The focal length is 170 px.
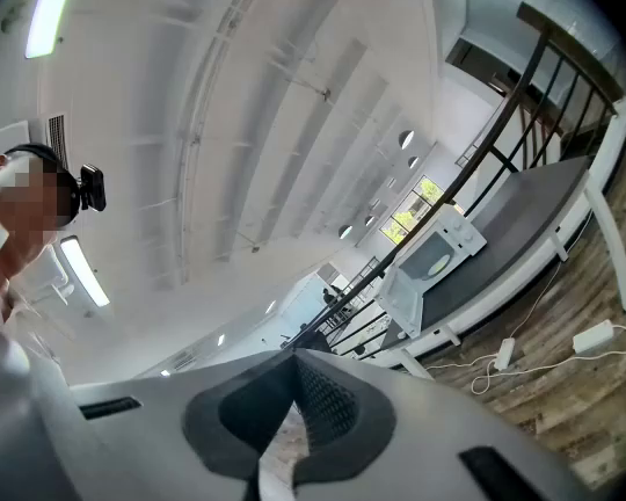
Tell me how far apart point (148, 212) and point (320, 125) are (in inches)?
151.13

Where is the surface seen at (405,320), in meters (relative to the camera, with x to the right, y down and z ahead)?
(0.390, 0.284, 0.666)

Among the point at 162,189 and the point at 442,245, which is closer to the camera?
the point at 442,245

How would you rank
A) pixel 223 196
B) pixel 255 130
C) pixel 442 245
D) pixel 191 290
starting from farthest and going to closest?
pixel 191 290
pixel 223 196
pixel 255 130
pixel 442 245

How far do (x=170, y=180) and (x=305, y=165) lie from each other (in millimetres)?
3193

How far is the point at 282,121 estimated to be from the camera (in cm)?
297.5

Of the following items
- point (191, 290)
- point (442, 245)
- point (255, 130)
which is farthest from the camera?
point (191, 290)

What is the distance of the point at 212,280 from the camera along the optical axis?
13.924 feet

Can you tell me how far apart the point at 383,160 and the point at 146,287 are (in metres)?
8.403

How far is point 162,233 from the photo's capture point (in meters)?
2.398

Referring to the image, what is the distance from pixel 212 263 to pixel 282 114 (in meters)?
3.824

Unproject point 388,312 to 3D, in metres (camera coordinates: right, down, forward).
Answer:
(0.323, 0.255, 0.691)

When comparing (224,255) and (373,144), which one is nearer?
(224,255)

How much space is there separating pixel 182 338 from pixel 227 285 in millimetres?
1776

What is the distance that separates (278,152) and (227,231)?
2131 millimetres

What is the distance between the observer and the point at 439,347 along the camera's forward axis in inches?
57.47

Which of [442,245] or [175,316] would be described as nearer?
[442,245]

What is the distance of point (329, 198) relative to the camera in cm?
627.9

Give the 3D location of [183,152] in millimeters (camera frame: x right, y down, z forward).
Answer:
(-1642, -1331, 1817)

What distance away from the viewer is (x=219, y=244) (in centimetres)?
394.2

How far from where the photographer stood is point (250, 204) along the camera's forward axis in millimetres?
3997

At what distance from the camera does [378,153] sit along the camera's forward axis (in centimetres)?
603.4

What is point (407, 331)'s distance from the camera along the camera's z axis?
66.1 centimetres
